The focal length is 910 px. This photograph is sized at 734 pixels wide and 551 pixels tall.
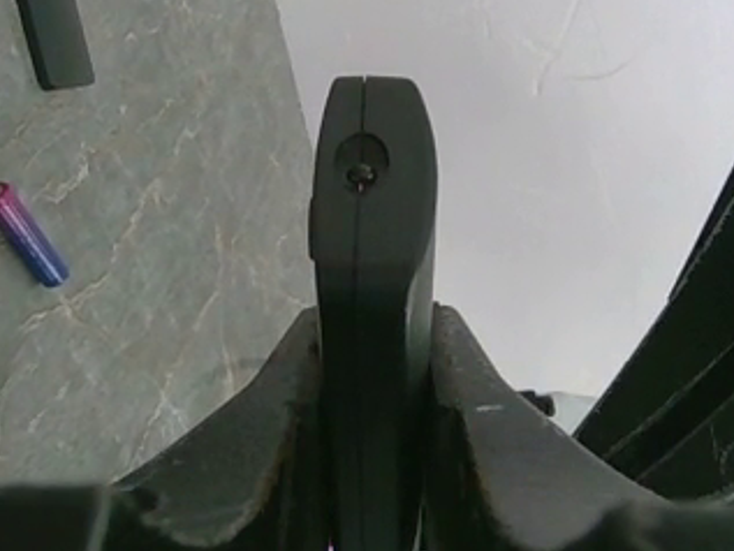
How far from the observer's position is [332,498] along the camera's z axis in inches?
4.57

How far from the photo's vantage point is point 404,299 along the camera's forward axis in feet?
0.315

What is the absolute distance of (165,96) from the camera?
0.460m

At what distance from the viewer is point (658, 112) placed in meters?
0.729

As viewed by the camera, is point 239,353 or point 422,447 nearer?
point 422,447

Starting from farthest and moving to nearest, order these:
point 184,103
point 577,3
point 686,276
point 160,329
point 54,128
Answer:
point 577,3 > point 184,103 > point 160,329 > point 54,128 > point 686,276

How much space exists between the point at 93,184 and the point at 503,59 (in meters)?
0.437

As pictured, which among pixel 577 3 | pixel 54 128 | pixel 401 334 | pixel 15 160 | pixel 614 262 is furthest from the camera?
pixel 614 262

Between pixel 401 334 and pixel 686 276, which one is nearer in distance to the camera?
pixel 401 334

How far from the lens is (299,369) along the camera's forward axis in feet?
0.384

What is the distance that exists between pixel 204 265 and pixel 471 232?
1.167 feet

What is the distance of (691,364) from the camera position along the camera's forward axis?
0.643 ft

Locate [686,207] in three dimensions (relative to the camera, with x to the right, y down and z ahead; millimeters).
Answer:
(269, -58, 754)

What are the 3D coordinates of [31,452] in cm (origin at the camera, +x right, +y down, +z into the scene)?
(-11.2, 5.9, 31.0)

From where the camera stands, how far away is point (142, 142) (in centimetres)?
42.8

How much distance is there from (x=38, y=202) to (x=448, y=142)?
0.470m

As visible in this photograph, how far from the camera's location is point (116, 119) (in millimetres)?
407

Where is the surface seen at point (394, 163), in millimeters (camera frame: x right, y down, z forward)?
(3, -13, 101)

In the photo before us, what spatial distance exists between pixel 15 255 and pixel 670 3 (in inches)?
22.18

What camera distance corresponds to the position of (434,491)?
0.361 ft

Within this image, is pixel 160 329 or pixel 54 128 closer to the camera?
pixel 54 128

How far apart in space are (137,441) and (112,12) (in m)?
0.195

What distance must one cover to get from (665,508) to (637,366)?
177 millimetres
